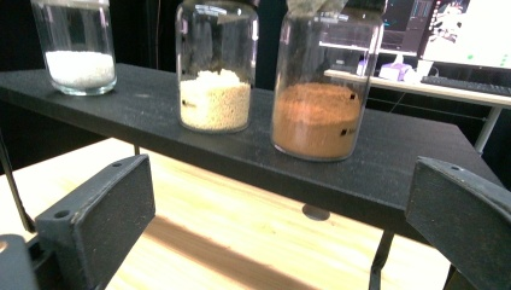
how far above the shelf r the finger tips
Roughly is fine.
0.02 m
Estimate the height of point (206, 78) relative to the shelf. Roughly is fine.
0.04 m
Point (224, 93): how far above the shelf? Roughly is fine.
0.03 m
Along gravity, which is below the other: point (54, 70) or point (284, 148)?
Point (284, 148)
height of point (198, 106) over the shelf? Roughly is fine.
0.02 m
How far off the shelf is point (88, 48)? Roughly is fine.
0.04 m
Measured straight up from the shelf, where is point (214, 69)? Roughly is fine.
0.05 m
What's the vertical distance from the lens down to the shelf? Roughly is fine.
0.07 m
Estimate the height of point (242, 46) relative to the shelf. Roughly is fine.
0.06 m
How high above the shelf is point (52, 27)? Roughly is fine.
0.06 m
